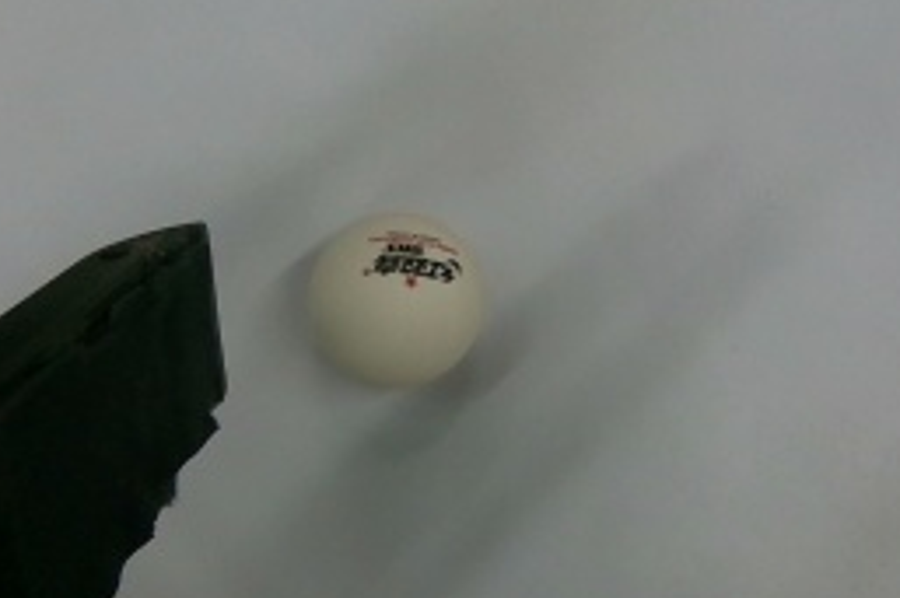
Question: What's the actual width across the cream ping-pong ball @ <397, 309>?
Answer: Around 3.7 centimetres

Question: Find the distance between the cream ping-pong ball @ <397, 309> and the camera.
Answer: Around 15.5 centimetres

